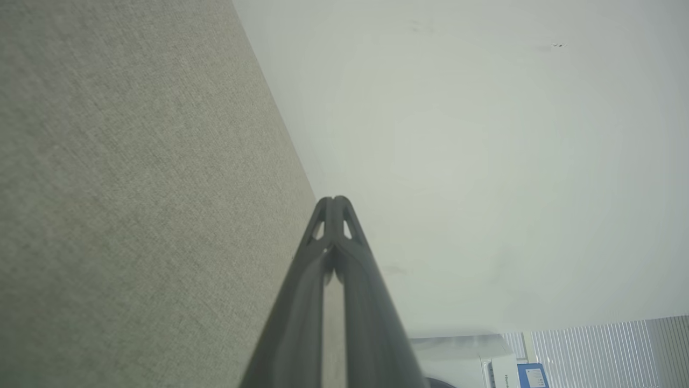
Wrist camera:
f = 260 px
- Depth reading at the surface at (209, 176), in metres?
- 0.216 m
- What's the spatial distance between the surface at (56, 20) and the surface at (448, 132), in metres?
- 0.629 m
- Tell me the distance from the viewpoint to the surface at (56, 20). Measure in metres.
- 0.126 m
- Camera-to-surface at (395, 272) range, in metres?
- 0.916 m
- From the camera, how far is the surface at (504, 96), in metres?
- 0.561 m
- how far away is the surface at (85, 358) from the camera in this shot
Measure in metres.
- 0.118 m
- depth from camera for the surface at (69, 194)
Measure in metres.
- 0.121 m
